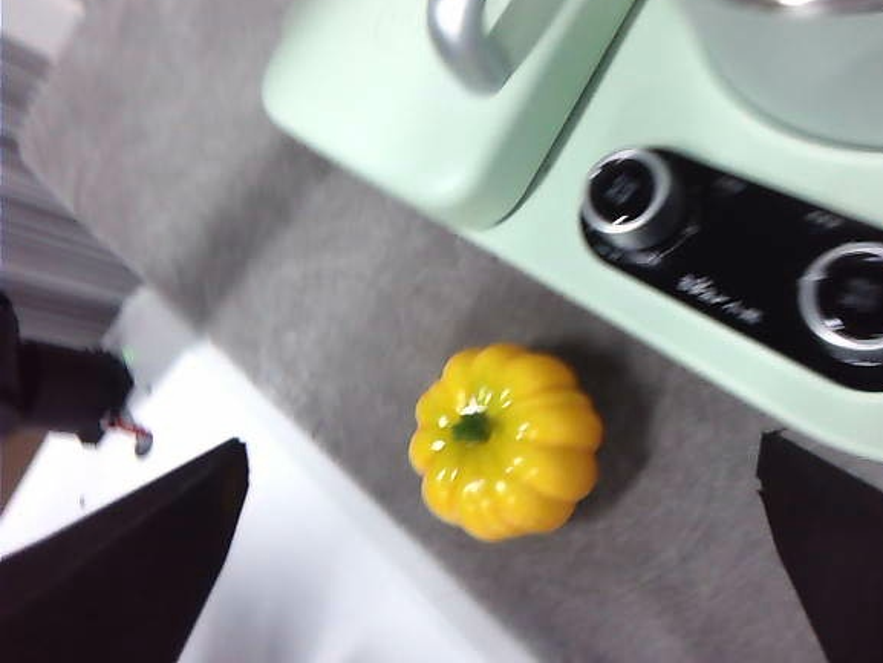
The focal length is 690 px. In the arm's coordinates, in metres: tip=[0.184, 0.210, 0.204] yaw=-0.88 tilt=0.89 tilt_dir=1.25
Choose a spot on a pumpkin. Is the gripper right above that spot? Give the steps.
Pumpkin: at (505, 441)
Where the gripper would land: (760, 509)
Error right in the picture ≈ -0.080 m
Error up in the picture ≈ 0.024 m
Picture right, in the arm's axes = (cos(yaw), sin(yaw)) = (cos(-0.88), sin(-0.88)) = (0.637, -0.771)
Picture up, in the arm's axes = (-sin(yaw), cos(yaw)) = (0.771, 0.637)
Move = error right × picture right + error up × picture up = -0.080 × (0.637, -0.771) + 0.024 × (0.771, 0.637) = (-0.032, 0.077) m
Goal = tip + move = (0.184, 0.210) + (-0.032, 0.077) = (0.152, 0.287) m
Distance to move = √((-0.032)² + 0.077²) = 0.083 m
Lined up (within 0.02 m)? 0.083 ≥ 0.02, so no
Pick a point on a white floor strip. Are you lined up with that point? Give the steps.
White floor strip: at (308, 542)
Where the gripper would land: (760, 509)
Error right in the picture ≈ -0.235 m
Error up in the picture ≈ -0.013 m
Picture right, in the arm's axes = (cos(yaw), sin(yaw)) = (cos(-0.88), sin(-0.88)) = (0.637, -0.771)
Picture up, in the arm's axes = (-sin(yaw), cos(yaw)) = (0.771, 0.637)
Move = error right × picture right + error up × picture up = -0.235 × (0.637, -0.771) + (-0.013) × (0.771, 0.637) = (-0.160, 0.173) m
Goal = tip + move = (0.184, 0.210) + (-0.160, 0.173) = (0.024, 0.383) m
Distance to move = √((-0.160)² + 0.173²) = 0.236 m
Lined up (within 0.02 m)? 0.236 ≥ 0.02, so no
